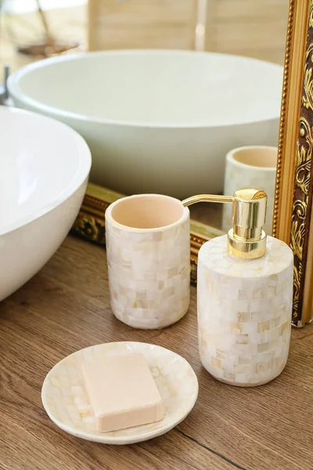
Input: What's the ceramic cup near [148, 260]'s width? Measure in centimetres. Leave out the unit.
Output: 7.3
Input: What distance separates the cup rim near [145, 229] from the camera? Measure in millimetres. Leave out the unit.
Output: 778
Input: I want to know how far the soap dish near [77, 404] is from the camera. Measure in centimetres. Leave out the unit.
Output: 71.9
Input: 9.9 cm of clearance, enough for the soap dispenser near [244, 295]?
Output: yes
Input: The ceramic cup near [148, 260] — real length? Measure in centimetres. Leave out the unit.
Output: 12.0
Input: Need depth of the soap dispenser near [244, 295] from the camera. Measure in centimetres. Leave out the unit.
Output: 71.5
